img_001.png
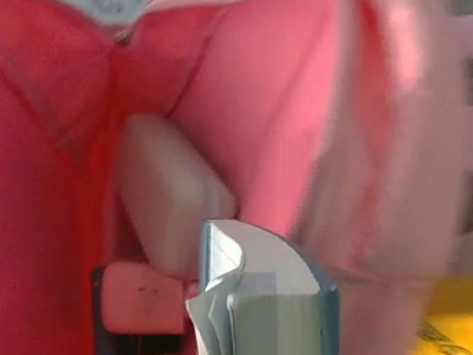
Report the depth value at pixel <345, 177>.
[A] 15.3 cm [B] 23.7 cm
A
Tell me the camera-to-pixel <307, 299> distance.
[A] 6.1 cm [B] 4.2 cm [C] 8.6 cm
A
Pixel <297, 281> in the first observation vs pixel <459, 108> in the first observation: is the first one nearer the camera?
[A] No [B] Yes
B
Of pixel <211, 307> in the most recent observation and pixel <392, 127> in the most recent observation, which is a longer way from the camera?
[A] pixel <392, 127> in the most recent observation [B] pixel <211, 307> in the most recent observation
A
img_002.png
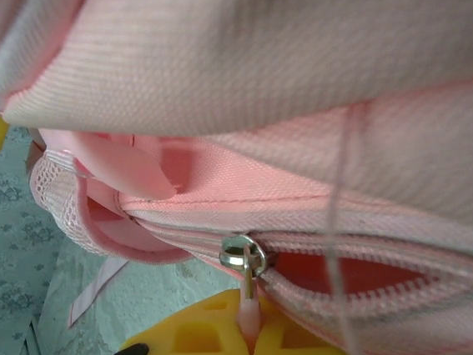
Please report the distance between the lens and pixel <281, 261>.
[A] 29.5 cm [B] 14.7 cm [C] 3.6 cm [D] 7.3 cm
D
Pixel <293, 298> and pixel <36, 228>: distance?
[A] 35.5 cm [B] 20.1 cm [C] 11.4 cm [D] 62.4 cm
D
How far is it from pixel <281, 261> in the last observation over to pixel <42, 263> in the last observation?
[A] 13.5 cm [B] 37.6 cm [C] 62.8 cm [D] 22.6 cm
C
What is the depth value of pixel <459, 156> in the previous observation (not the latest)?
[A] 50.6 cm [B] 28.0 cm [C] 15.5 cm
C
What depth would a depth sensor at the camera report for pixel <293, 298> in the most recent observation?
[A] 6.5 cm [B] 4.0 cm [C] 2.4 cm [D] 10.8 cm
A
